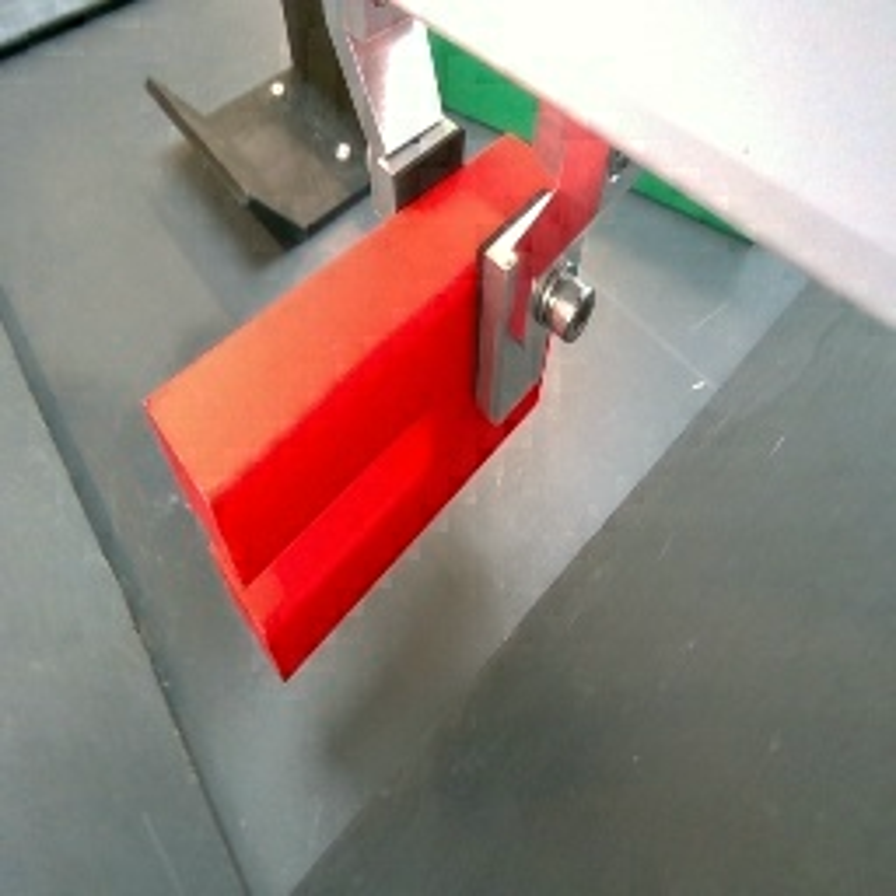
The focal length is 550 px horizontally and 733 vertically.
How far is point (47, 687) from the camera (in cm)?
17.4
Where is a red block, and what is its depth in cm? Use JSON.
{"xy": [320, 439], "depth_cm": 10.4}
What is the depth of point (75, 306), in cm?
29.8
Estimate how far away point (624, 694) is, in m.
0.15
